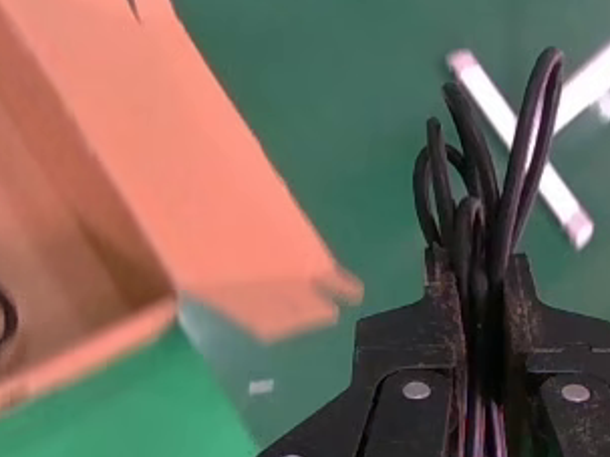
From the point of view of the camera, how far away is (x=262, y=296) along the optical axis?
1.816 feet

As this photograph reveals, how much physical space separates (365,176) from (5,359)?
4.136 feet

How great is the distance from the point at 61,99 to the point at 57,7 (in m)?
0.096

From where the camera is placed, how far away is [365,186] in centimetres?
167.7

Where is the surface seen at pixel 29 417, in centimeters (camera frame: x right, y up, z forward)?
(-13.8, -9.7, 46.3)

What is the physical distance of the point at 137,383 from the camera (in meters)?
0.501

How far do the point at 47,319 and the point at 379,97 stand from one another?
4.550ft

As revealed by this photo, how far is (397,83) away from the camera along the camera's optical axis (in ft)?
6.084

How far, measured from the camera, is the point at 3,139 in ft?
1.739

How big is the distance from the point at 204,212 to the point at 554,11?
6.379 feet

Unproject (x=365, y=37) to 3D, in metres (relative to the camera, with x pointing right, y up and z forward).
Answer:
(0.133, 0.403, 1.876)

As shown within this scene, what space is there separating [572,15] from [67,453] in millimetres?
2128

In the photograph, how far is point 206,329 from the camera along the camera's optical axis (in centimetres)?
53.2

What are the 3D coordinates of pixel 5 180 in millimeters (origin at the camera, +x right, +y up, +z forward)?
(-165, 26, 518)

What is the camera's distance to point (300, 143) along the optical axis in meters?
1.658

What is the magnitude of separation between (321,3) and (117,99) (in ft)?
4.458

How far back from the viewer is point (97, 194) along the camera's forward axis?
1.664 feet

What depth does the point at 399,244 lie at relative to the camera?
1.644 m
